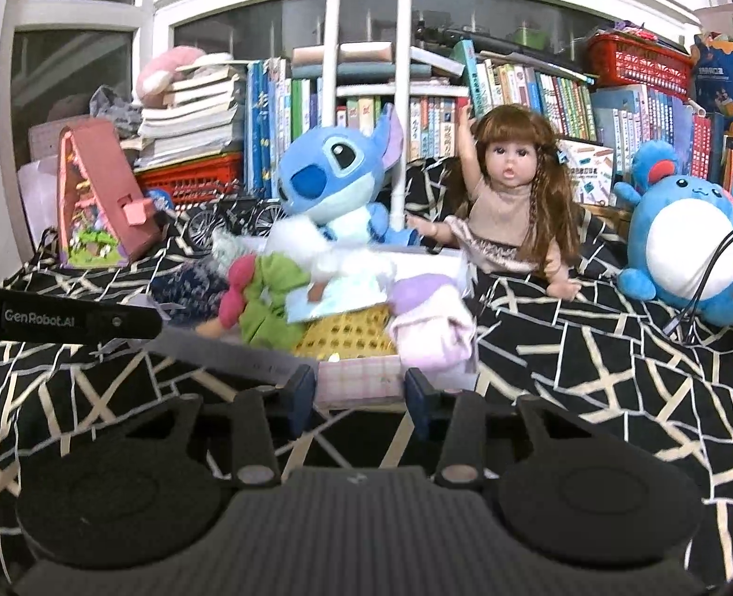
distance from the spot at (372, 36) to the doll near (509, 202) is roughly 56.6 cm
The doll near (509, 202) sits 40.9 cm from the camera.
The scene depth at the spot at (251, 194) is 52.3 cm.
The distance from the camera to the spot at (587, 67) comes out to 49.4 cm.
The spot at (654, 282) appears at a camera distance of 35.2 cm.
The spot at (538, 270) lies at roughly 41.8 cm from the camera.
